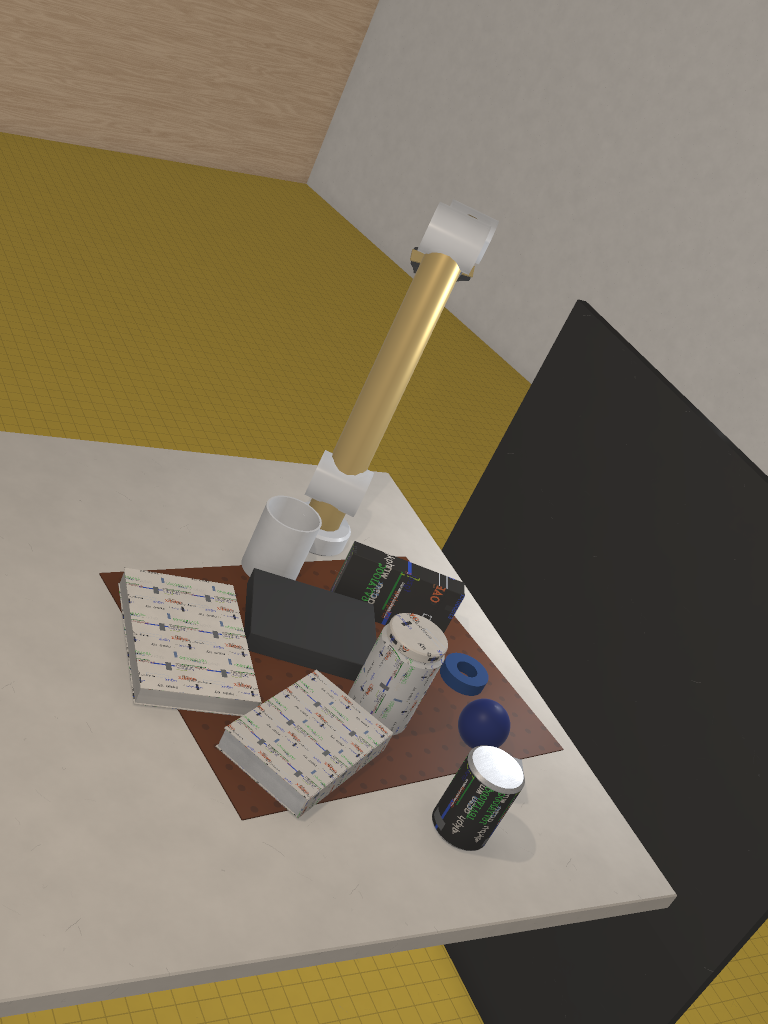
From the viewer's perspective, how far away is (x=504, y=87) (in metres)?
4.801

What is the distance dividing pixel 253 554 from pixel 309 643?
17.8 centimetres

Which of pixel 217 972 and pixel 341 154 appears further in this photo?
pixel 341 154

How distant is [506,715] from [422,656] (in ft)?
0.584

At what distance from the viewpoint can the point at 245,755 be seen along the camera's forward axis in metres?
1.382

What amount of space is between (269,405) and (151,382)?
382 millimetres

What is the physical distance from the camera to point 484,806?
1.390 meters

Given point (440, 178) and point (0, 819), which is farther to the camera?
point (440, 178)

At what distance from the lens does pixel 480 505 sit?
2252 millimetres

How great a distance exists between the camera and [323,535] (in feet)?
5.929

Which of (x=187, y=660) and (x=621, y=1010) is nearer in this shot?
(x=187, y=660)

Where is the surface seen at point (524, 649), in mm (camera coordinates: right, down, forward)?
(248, 242, 2121)

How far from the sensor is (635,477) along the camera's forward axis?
193.0 centimetres

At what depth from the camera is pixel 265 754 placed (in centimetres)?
137.8

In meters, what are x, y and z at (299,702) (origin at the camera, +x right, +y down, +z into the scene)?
(-0.104, 0.234, 1.476)

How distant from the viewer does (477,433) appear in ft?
13.743

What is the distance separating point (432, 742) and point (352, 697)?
0.412ft

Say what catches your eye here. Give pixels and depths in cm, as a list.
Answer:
- jar (400,670): 147.7 cm
- box (308,625): 161.4 cm
